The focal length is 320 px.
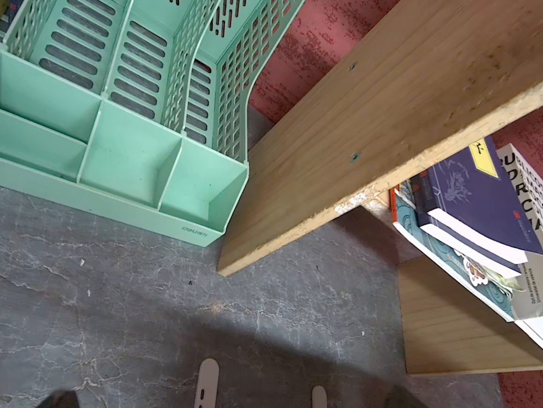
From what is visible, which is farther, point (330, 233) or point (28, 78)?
point (330, 233)

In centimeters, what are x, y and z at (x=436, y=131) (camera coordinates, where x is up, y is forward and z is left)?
(4.2, 21.7, -10.1)

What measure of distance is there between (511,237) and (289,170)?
20.3 centimetres

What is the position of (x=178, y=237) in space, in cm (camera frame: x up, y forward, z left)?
(-3.8, 36.3, 11.2)

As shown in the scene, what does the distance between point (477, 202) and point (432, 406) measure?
425 mm

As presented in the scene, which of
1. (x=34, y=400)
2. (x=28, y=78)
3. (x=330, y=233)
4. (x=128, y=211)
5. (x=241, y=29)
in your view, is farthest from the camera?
(x=330, y=233)

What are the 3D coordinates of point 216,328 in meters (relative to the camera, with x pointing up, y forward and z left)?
(-0.135, 0.353, 0.065)

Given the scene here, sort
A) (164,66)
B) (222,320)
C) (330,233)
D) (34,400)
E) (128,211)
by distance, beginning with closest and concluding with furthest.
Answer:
1. (34,400)
2. (128,211)
3. (222,320)
4. (164,66)
5. (330,233)

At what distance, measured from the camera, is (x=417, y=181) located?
0.278 m

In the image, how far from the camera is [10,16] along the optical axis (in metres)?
0.309

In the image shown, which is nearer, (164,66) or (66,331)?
(66,331)

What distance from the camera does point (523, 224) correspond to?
0.318 meters

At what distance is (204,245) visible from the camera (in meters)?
0.381

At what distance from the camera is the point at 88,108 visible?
0.276m

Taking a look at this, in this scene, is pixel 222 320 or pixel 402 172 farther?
pixel 222 320

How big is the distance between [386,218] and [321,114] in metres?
0.141

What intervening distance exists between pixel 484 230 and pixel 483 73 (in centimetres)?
12.8

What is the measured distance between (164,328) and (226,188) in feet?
0.546

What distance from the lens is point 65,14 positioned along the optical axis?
0.383 metres

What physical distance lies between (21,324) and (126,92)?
281 mm

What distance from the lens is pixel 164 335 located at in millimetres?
310

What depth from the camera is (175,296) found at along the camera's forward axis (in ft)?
1.103

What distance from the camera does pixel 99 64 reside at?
385 millimetres
